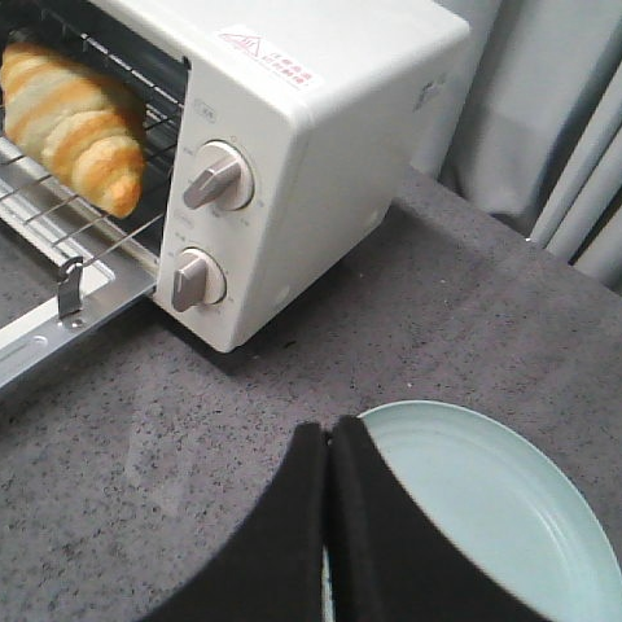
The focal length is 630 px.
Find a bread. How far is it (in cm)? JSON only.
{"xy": [71, 117], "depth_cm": 36.6}
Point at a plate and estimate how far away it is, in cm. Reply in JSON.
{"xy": [489, 489], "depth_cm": 42.1}
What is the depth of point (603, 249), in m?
0.635
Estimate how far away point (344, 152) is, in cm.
34.8
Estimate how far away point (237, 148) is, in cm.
30.5
